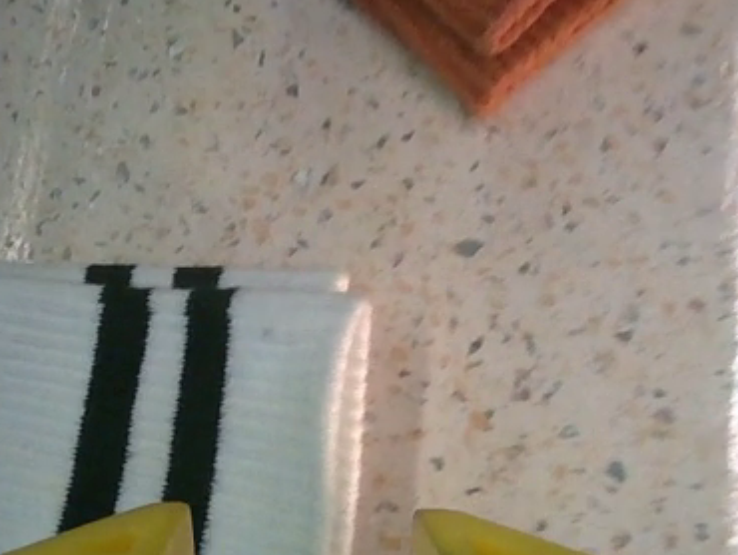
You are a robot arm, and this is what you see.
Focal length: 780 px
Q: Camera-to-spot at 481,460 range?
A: 14.4 cm
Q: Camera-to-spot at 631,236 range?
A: 15.0 cm
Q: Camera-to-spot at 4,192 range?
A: 16.1 cm
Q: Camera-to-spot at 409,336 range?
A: 14.9 cm
